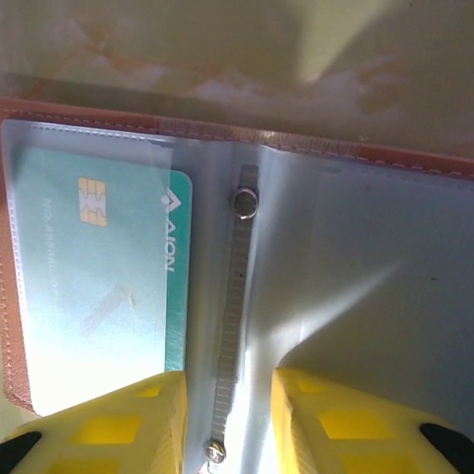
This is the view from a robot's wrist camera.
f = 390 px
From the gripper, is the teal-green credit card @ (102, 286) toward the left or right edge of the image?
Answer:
left
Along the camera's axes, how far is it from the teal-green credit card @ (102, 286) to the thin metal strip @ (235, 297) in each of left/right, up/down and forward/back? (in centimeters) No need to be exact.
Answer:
3 to the right, 0 down, 1 back
